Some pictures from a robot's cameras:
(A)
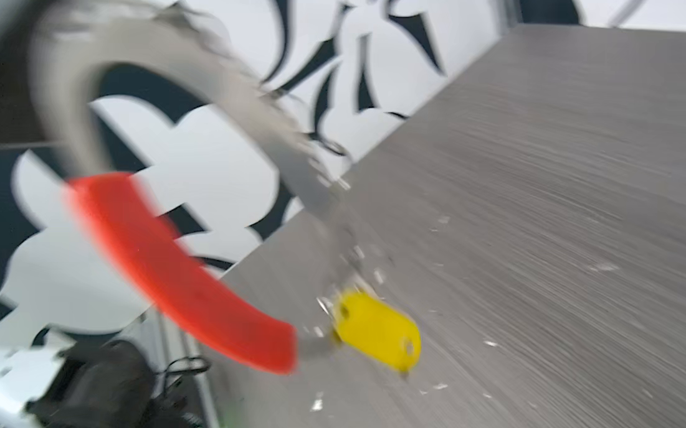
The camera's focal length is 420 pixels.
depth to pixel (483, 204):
482 mm
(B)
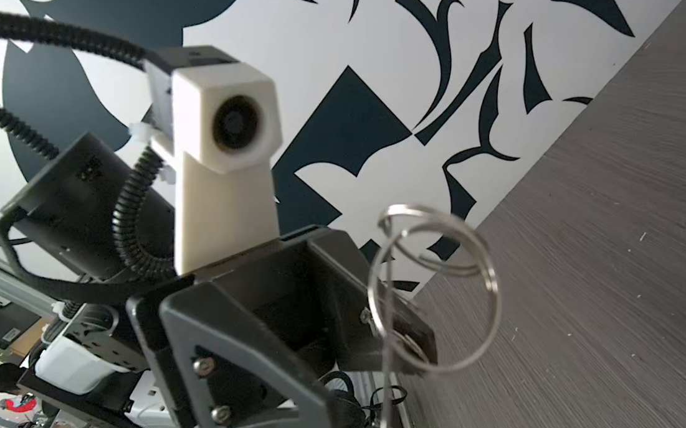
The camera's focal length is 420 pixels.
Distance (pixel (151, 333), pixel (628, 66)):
682 mm
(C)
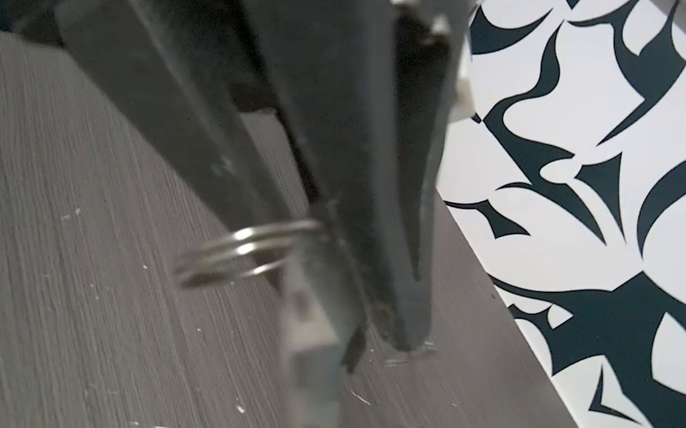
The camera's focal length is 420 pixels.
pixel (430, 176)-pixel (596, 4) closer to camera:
pixel (430, 176)
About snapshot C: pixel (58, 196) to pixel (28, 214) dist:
27 mm
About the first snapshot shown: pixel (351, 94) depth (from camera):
746 mm
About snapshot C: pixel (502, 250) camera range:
672 mm
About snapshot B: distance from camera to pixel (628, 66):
592 mm
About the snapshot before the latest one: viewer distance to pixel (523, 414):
388 mm
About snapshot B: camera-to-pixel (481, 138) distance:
689 mm
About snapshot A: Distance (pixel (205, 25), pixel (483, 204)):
438 mm
